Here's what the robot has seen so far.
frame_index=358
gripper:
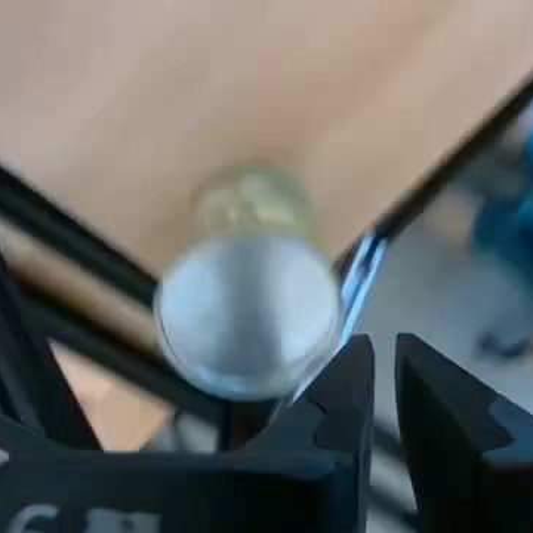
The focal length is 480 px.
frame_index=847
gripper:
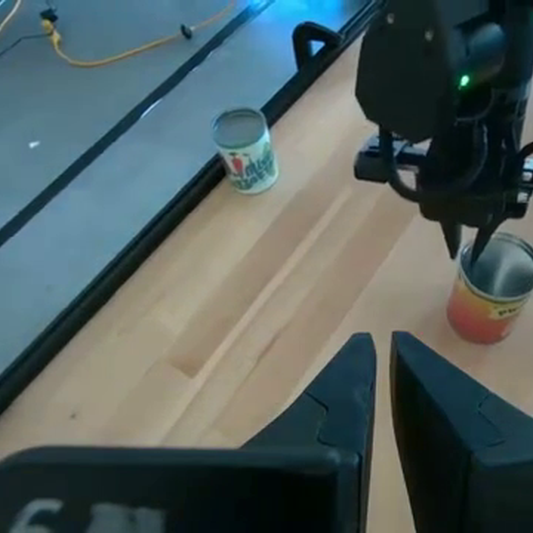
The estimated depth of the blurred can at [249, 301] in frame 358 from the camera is 0.173 meters.
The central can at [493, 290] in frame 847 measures 0.061 meters across.
